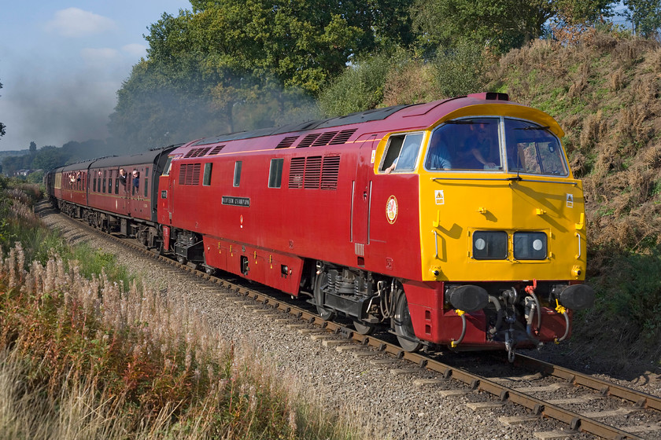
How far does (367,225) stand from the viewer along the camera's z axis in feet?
28.2

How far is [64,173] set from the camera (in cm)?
4062

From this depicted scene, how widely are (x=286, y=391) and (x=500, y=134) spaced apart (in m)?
4.26

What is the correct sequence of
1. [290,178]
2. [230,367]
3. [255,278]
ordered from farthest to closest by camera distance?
[255,278] > [290,178] > [230,367]

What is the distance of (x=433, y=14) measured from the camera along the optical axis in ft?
119

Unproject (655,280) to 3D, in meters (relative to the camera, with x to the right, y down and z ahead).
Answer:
(5.02, 0.94, 9.37)

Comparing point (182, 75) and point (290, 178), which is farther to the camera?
point (182, 75)

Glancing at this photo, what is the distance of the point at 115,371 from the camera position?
5.45 m

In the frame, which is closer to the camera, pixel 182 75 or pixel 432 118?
pixel 432 118

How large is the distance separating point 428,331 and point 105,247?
1734cm

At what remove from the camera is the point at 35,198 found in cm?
5781

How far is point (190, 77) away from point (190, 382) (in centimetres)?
4224

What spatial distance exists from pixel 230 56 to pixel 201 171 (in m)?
27.0

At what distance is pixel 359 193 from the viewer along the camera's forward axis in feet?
29.0

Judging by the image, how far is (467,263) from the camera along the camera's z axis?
7.38 meters

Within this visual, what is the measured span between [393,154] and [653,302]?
185 inches

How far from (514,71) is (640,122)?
8162 mm

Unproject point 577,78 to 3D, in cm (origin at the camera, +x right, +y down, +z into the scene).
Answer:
(702, -404, 1723)

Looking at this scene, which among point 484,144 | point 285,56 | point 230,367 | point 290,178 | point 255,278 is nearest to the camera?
point 230,367

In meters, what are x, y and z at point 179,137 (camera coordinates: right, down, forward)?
(-13.54, -7.35, 54.12)

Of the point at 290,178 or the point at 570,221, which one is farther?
the point at 290,178

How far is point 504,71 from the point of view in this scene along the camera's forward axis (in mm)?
21812

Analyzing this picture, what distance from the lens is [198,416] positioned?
5.16 meters
